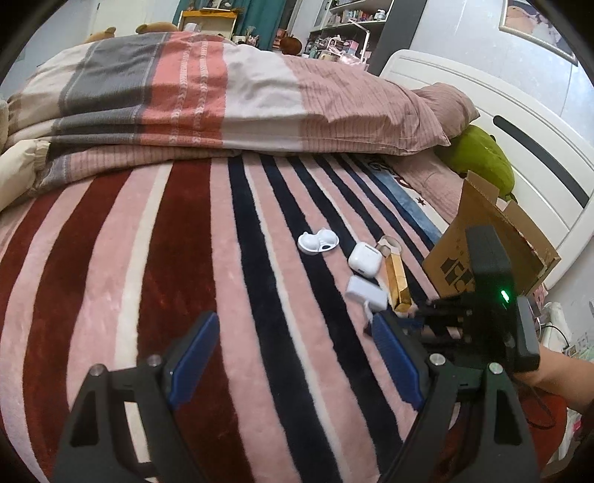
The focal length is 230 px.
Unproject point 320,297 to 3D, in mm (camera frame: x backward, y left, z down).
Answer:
(-240, -27, 50)

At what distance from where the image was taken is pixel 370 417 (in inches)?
6.15

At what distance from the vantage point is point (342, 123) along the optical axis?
44.4cm

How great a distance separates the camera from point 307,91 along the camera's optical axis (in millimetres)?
409

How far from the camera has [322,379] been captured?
0.176 meters

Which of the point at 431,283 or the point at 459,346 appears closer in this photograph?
the point at 459,346

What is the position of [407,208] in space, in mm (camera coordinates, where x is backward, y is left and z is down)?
(-473, -256, -99)

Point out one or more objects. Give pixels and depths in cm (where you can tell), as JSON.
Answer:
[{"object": "folded quilt", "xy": [222, 93], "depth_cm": 34.8}, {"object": "white headboard", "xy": [520, 123]}, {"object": "adapter", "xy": [366, 293], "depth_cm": 25.1}, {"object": "open box", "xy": [450, 250], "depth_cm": 28.0}, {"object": "blanket", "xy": [148, 260], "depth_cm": 20.5}, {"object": "green plush", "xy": [482, 159]}]

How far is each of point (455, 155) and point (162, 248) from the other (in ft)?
2.798

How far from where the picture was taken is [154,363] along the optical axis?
6.7 centimetres

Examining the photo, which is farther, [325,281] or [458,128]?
[458,128]

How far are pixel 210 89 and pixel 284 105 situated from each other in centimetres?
15.3

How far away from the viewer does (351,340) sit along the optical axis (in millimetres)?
213

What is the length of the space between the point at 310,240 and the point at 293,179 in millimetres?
184

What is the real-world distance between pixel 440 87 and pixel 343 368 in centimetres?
81.0

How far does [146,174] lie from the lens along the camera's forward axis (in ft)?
1.008

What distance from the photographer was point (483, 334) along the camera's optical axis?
0.382 ft

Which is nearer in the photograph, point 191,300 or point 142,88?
point 191,300
